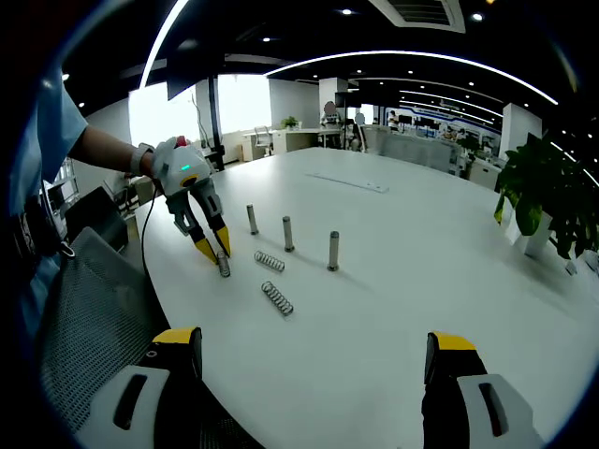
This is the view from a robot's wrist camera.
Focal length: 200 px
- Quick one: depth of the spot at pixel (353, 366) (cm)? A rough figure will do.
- 16cm
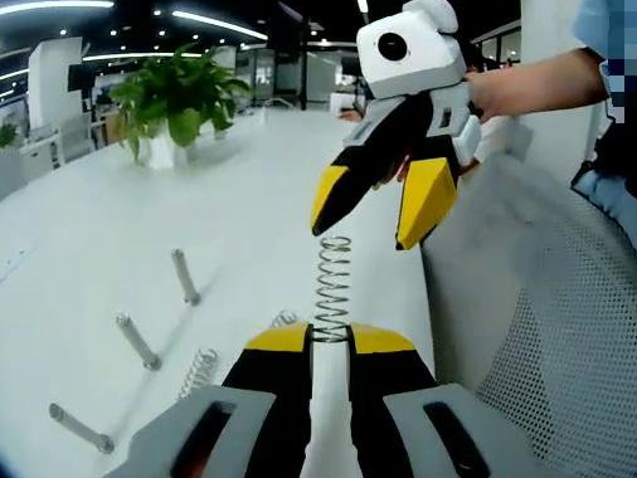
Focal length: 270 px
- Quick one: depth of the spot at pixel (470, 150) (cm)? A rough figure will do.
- 14cm
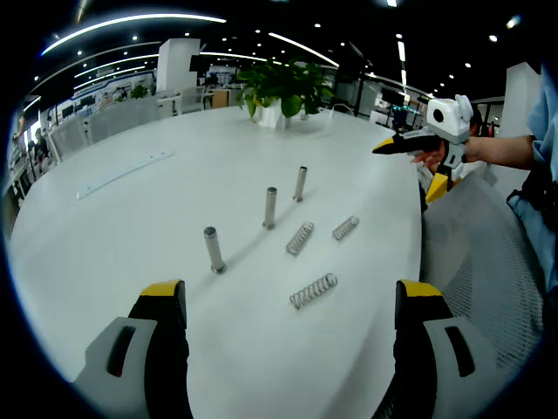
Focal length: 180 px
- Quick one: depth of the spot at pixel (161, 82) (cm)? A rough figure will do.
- 309cm
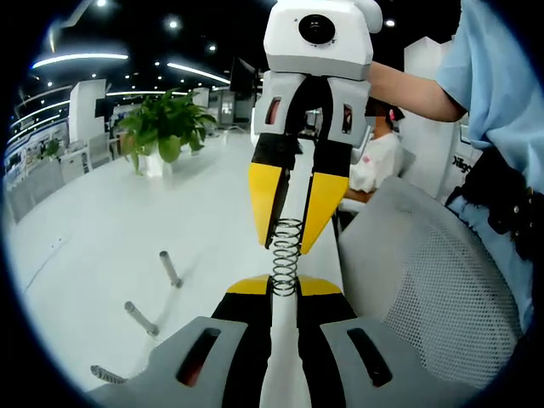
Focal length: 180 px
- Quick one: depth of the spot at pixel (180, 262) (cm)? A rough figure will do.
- 24cm
